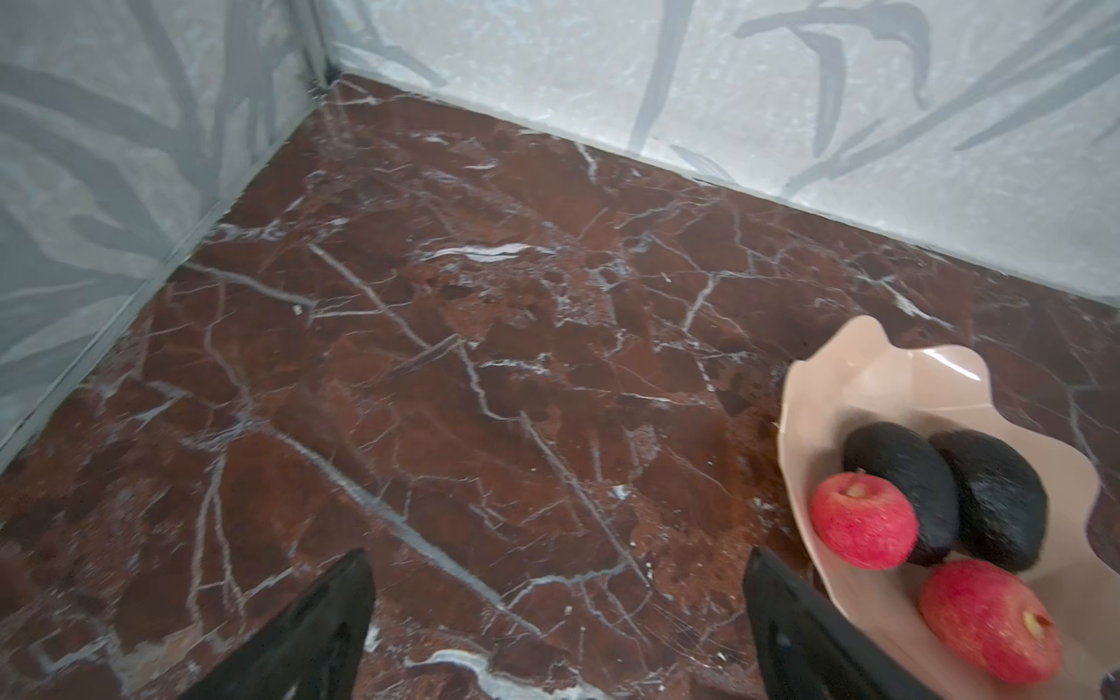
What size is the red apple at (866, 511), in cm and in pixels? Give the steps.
Actual span ~ 5.6 cm
Edge pixels: (850, 563), (878, 477)
Span in the image = sqrt((878 - 850)**2 + (563 - 477)**2) = 90 px
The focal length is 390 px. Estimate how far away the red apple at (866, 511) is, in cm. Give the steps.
Distance from the camera = focal length * actual span / span in the image = 390 * 5.6 / 90 = 24.3 cm
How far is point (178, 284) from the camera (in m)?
0.301
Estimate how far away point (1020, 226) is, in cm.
48.6
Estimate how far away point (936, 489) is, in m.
0.268
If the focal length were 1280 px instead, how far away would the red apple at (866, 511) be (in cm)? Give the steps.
Distance from the camera = focal length * actual span / span in the image = 1280 * 5.6 / 90 = 79.6 cm
